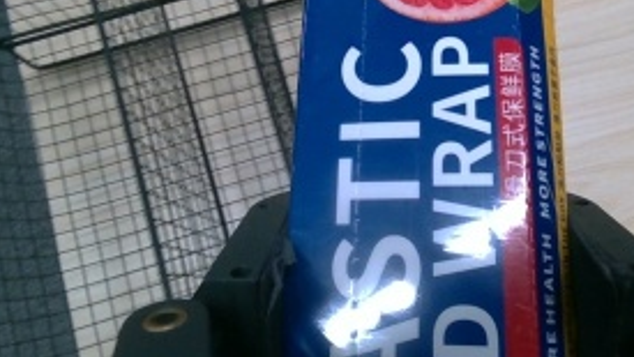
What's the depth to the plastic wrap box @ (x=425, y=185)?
8.6cm.
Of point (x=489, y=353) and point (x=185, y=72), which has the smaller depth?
Point (x=489, y=353).
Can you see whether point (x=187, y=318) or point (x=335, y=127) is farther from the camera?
Point (x=335, y=127).
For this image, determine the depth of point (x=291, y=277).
8.6cm.
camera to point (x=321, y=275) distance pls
8.5cm.
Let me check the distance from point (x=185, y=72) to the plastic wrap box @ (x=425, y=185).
35.7cm.
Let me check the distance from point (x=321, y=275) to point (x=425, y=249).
1.8cm.
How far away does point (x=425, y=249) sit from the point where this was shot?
8.2cm.
